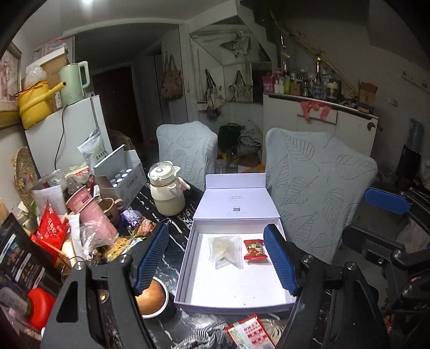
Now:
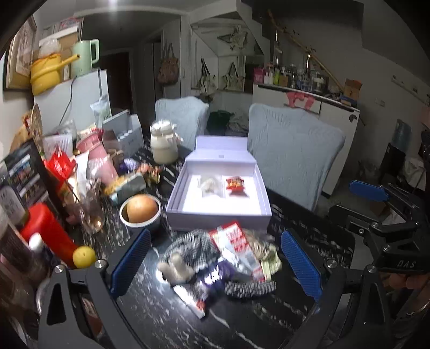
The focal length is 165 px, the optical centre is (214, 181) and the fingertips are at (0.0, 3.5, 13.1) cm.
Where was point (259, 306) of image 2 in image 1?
out of view
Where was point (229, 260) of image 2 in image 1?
out of view
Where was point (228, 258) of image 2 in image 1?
out of view
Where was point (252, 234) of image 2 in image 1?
[272, 320]
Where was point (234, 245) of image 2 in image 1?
[251, 339]
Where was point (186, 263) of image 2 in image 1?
out of view
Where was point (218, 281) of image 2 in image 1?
out of view
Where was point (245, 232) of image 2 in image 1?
[264, 322]
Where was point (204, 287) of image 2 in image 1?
out of view
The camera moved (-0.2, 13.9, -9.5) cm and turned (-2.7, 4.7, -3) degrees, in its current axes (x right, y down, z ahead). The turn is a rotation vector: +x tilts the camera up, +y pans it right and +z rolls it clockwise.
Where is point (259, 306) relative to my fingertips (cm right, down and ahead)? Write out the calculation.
Match in image 1: out of view, so can't triangulate
Depth ≈ 21.7 cm
Right of the camera ≈ 7.8 cm
Down from the camera ≈ 21.4 cm
Offset = (right, down, depth) - fingertips = (7.8, 21.4, 21.7) - (0.0, 3.5, 13.1) = (7.8, 17.9, 8.6) cm
Would the fingertips close on that exact spot? no
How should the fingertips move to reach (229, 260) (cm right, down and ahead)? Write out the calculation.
Match in image 1: out of view, so can't triangulate
Depth ≈ 25.8 cm
Right of the camera ≈ 2.6 cm
Down from the camera ≈ 13.3 cm
Offset = (right, down, depth) - fingertips = (2.6, 13.3, 25.8) - (0.0, 3.5, 13.1) = (2.6, 9.8, 12.7) cm
Would the fingertips close on that exact spot? no
